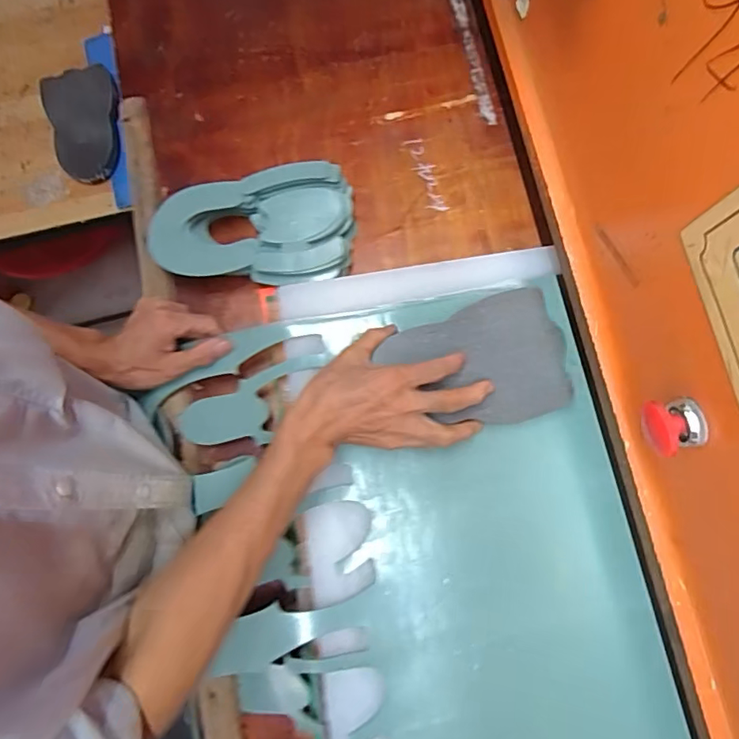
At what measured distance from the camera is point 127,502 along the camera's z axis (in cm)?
41.8

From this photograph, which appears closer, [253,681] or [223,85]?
[253,681]

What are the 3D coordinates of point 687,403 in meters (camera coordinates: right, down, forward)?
(0.215, 0.023, 0.343)

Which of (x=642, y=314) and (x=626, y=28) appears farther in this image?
(x=642, y=314)

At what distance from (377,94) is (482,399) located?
400 mm

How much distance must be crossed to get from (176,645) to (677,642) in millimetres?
381

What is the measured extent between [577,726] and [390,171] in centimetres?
59.9

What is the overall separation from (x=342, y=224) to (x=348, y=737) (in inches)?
19.28

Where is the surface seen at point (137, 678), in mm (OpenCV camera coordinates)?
(-153, 204, 360)

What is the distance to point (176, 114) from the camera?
2.035 feet

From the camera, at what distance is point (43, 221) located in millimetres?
843

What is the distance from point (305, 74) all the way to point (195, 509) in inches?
20.36

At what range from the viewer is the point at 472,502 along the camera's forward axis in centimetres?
50.9

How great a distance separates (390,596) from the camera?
1.612 ft

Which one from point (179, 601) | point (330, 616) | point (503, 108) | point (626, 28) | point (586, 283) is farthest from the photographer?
point (503, 108)

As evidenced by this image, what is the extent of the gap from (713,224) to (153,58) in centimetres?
65.5

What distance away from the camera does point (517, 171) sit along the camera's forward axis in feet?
1.948

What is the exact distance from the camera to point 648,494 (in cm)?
41.9

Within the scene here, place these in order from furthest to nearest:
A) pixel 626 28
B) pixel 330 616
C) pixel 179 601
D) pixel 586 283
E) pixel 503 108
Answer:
pixel 503 108
pixel 330 616
pixel 586 283
pixel 179 601
pixel 626 28

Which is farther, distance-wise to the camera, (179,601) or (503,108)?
(503,108)

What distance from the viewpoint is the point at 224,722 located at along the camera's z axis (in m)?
0.507

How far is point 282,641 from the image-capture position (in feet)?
1.577

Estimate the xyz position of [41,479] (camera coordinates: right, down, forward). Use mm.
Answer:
(-200, 67, 330)
